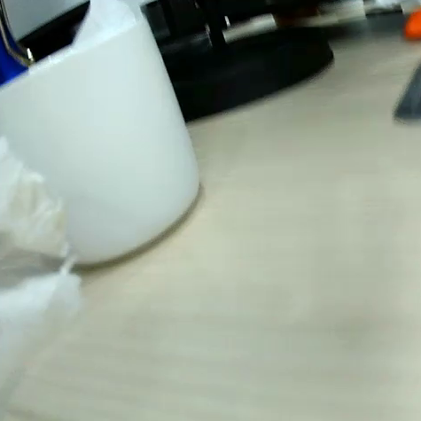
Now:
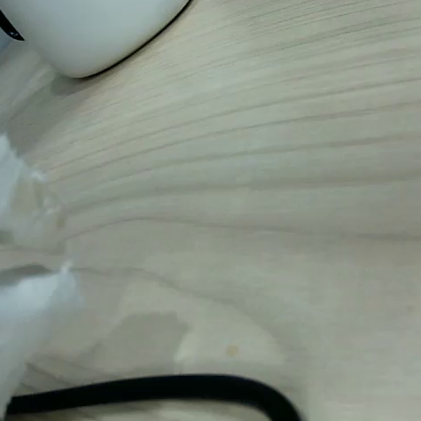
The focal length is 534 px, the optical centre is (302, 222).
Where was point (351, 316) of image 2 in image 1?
out of view
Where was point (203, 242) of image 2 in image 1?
out of view
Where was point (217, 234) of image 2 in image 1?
out of view
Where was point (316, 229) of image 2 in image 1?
out of view
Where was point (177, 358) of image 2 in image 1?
out of view
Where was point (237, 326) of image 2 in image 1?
out of view
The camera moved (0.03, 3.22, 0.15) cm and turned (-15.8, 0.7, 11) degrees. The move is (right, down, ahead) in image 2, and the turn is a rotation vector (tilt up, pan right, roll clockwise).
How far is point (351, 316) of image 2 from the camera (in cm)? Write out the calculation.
Match in image 1: out of view, so can't triangulate
Depth by eye ≈ 8.8 cm
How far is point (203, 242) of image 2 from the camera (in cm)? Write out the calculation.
Match in image 1: out of view, so can't triangulate
Depth by eye ≈ 11.7 cm
